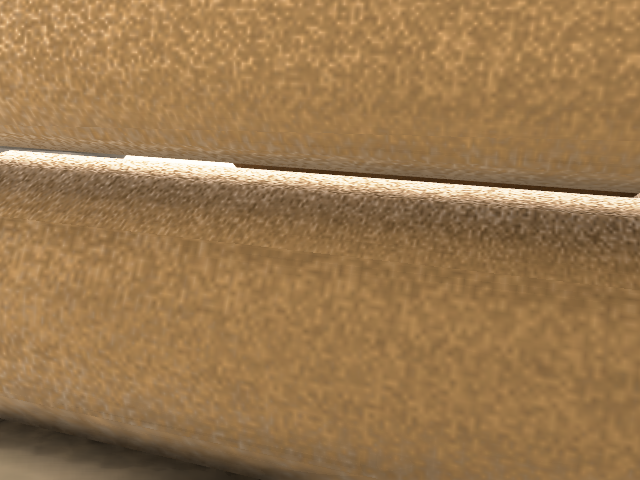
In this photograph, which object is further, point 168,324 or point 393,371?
point 168,324

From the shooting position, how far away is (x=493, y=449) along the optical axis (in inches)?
16.81

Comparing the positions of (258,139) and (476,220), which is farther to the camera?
(476,220)

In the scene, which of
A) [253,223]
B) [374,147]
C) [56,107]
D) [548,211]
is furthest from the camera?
[253,223]

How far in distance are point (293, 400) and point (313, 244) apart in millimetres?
123

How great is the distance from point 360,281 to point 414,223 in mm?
66

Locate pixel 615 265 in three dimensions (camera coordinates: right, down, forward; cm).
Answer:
(20.8, 1.8, 42.2)

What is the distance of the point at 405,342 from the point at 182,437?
8.64 inches

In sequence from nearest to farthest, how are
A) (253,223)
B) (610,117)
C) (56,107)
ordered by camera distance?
(610,117)
(56,107)
(253,223)

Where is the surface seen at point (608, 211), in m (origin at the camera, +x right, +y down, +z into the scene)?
(0.224, -0.022, 0.465)

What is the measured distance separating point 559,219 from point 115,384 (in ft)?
1.28

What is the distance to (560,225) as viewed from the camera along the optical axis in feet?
1.49

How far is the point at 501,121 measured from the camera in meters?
0.34

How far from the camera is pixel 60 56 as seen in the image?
16.31 inches

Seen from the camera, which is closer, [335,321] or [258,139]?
[258,139]

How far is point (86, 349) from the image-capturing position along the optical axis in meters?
0.52

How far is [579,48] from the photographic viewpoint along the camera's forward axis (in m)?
0.32

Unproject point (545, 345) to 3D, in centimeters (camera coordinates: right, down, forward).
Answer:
(15.6, 7.3, 41.4)

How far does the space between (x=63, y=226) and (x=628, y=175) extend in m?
0.45

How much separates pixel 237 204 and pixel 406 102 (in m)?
0.21

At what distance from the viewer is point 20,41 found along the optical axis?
1.388 ft

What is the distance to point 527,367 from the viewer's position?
0.41 metres

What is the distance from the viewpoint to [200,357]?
1.592 ft
